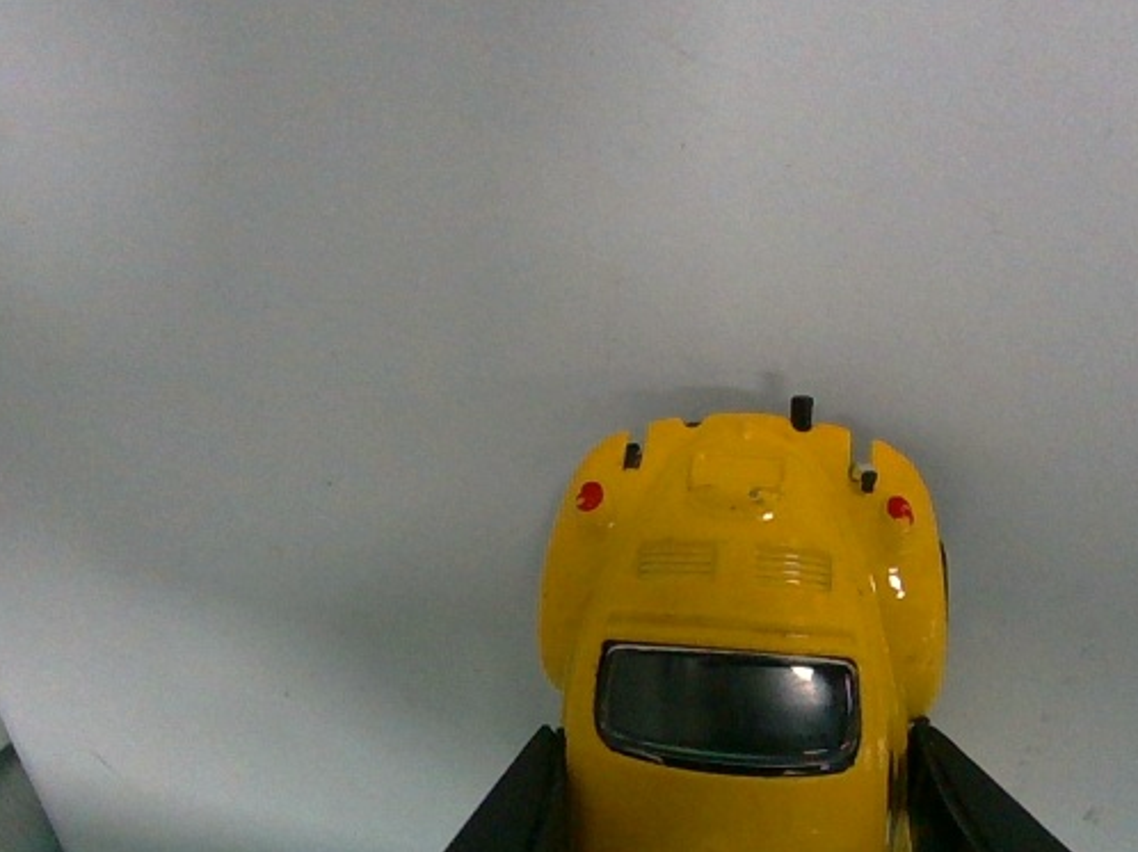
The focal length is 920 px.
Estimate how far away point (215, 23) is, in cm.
10.8
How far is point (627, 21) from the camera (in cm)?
9.6
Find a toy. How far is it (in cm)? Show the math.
Position in the image: (746, 595)
Edge pixels: (567, 736), (906, 736)
Span in pixels = 906 - 567 = 339 px
Physical span ≈ 3.3 cm
Depth = focal length · physical span / span in pixels = 920 · 3.3 / 339 = 9.0 cm
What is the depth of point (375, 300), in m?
0.120
